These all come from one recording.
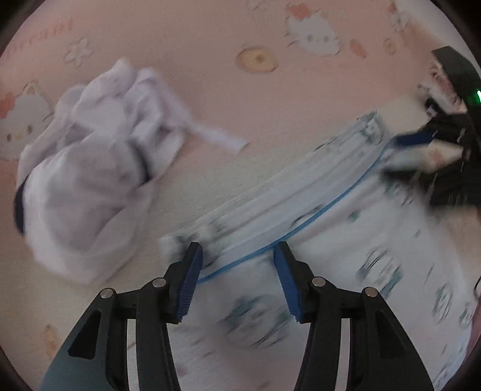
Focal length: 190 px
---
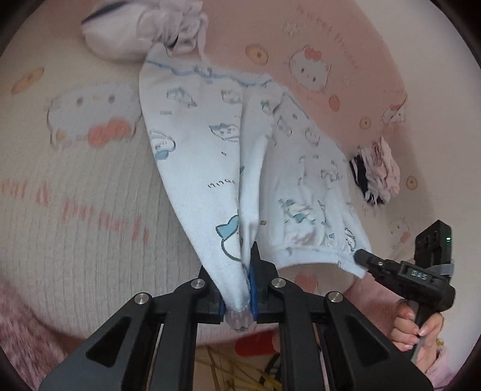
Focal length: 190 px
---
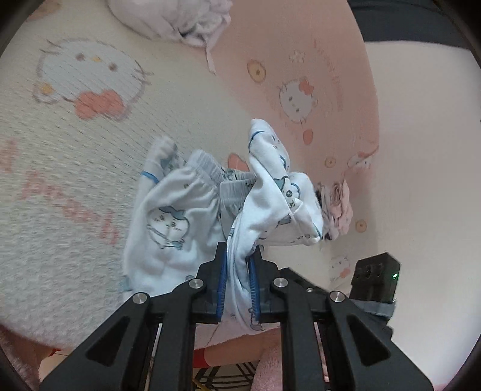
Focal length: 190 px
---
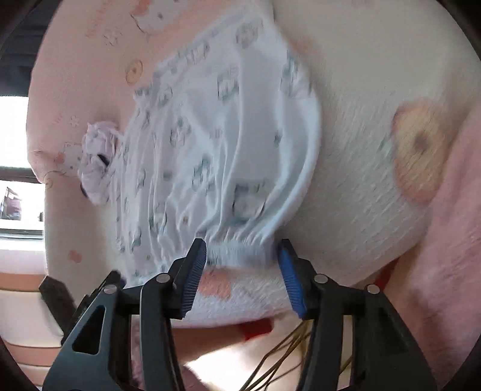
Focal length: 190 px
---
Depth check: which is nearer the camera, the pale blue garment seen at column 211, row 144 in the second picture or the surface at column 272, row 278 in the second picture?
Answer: the surface at column 272, row 278 in the second picture
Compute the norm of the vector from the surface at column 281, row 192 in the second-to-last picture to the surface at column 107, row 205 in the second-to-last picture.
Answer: 13.1 cm
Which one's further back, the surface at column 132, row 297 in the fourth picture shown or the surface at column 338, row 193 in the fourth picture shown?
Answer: the surface at column 338, row 193 in the fourth picture shown
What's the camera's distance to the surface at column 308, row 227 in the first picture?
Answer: 12.6 cm
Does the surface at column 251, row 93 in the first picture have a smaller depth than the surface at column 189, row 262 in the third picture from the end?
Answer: nope
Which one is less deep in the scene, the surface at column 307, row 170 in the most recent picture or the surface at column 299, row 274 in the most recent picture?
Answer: the surface at column 299, row 274 in the most recent picture
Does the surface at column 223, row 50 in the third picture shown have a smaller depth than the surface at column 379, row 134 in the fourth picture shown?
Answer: nope
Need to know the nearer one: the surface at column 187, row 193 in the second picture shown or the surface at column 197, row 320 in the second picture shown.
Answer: the surface at column 197, row 320 in the second picture shown
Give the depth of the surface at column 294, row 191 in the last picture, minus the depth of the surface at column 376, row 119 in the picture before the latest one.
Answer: -50.1 cm
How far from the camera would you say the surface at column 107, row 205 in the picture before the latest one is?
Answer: 12.1 cm
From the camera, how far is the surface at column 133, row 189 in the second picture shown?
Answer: 14.6 cm
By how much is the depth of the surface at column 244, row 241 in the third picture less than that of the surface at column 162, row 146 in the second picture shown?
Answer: 2.4 cm
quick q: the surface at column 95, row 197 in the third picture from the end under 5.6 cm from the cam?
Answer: nope
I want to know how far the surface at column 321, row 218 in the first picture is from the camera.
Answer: 12.7 cm
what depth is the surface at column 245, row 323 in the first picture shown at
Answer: 10.8 cm
